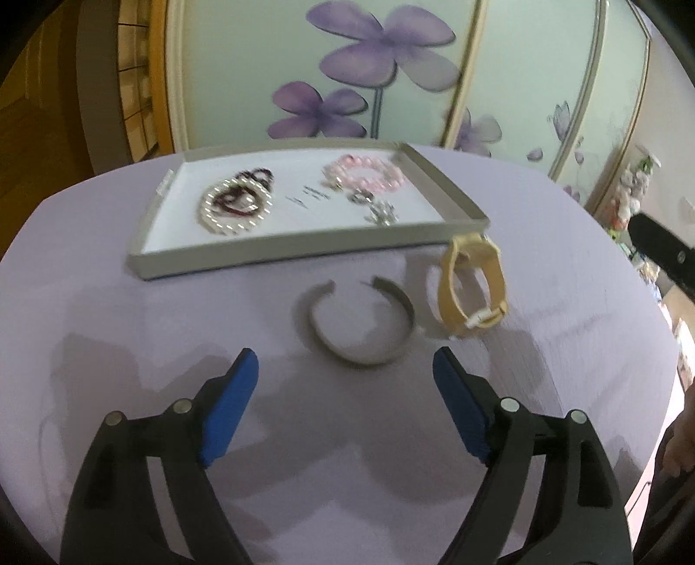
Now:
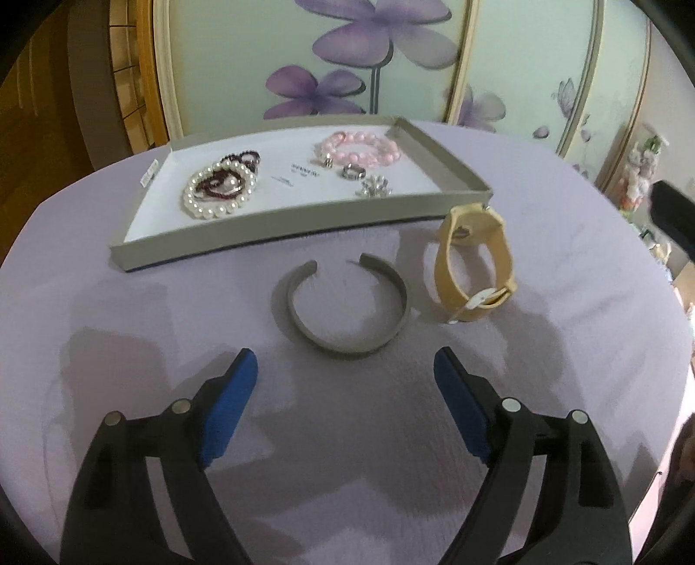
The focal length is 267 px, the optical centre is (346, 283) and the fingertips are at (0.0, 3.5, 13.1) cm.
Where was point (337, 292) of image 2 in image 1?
[352, 309]
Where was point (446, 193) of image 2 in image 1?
[448, 222]
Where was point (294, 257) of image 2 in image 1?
[311, 276]
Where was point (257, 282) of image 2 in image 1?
[277, 298]
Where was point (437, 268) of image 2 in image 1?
[440, 290]
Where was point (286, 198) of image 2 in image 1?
[300, 219]
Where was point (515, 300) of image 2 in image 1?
[508, 320]
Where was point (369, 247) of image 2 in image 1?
[379, 269]
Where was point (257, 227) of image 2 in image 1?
[276, 246]
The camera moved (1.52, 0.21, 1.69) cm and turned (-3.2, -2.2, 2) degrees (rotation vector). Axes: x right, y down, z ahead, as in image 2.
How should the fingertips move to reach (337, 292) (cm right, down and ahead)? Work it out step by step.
In image 1: (352, 309)
Lens distortion: small
Corrected for the turn = (352, 309) rotated by (3.2, 2.2, -2) degrees = (363, 294)
Shift in x = 363 - 337 = 26 px
Pixels from centre = 363 - 346 = 17 px
Depth = (focal length * move right - pixels from centre * move ahead) / shift = (267 * 1.52 - 17 * 1.69) / 26 = (405.84 - 28.73) / 26 = 377.11 / 26 = 14.5 cm
Right of the camera = (x - centre x) * depth / focal length = (337 - 346) * 14.5 / 267 = -0.5 cm
Down from the camera = (y - centre y) * depth / focal length = (292 - 283) * 14.5 / 267 = 0.5 cm
Offset = (right, down, depth) - fingertips = (-0.5, 0.5, 14.5) - (0.0, 3.5, 13.1) = (-0.5, -3.0, 1.4) cm
Is that point where the fingertips would close? no
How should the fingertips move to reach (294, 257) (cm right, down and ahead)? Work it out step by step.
In image 1: (311, 276)
Lens distortion: small
Corrected for the turn = (311, 276) rotated by (3.2, 2.2, -2) degrees = (321, 262)
Shift in x = 321 - 294 = 27 px
Pixels from centre = 321 - 346 = -25 px
Depth = (focal length * move right - pixels from centre * move ahead) / shift = (267 * 1.52 - (-25) * 1.69) / 27 = (405.84 - (-42.25)) / 27 = 448.09 / 27 = 16.6 cm
Right of the camera = (x - centre x) * depth / focal length = (294 - 346) * 16.6 / 267 = -3.2 cm
Down from the camera = (y - centre y) * depth / focal length = (257 - 283) * 16.6 / 267 = -1.6 cm
Offset = (right, down, depth) - fingertips = (-3.2, -1.6, 16.6) - (0.0, 3.5, 13.1) = (-3.2, -5.1, 3.5) cm
Is that point where the fingertips would close? no
